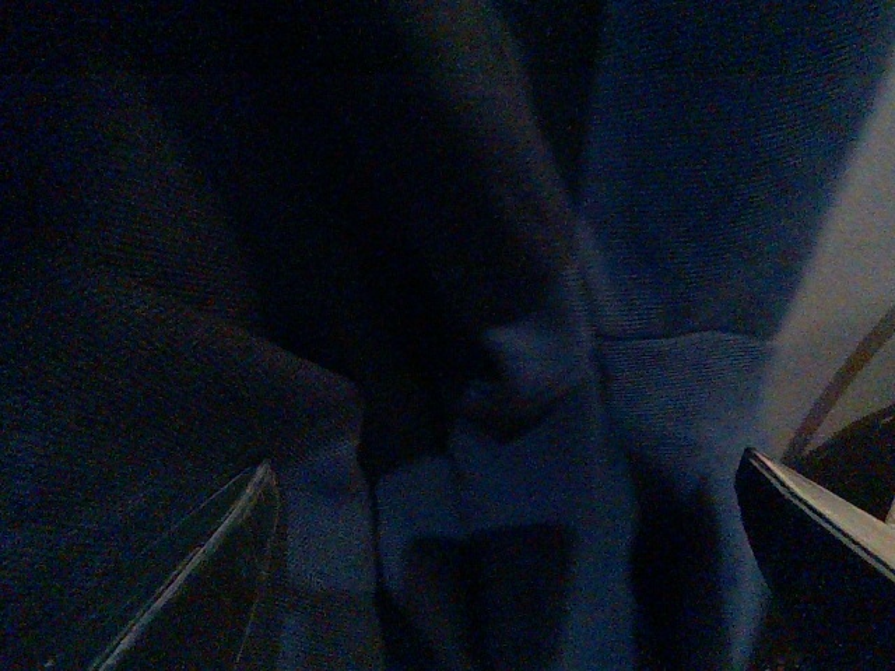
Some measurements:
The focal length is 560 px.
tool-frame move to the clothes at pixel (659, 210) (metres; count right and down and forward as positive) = [0.03, -0.04, 0.02]
